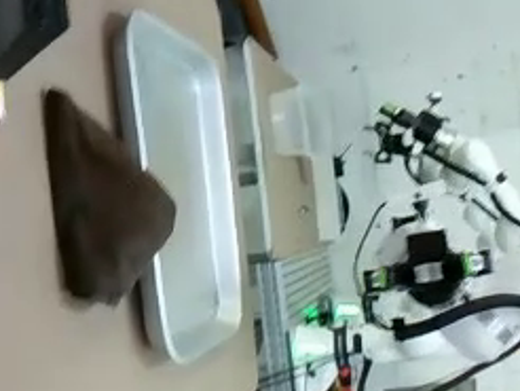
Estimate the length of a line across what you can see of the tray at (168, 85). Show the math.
True span ≈ 37.2 cm
Edge pixels: (161, 21), (201, 357)
Span in pixels = √((201 - 161)² + (357 - 21)²) = 338 px
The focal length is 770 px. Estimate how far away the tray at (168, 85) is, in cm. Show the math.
Depth = focal length · true span / span in pixels = 770 · 37.2 / 338 = 84.7 cm
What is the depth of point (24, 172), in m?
0.568
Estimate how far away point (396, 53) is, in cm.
360.5
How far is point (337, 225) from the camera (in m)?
2.765
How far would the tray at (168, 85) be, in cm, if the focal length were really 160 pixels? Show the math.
Depth = focal length · true span / span in pixels = 160 · 37.2 / 338 = 17.6 cm
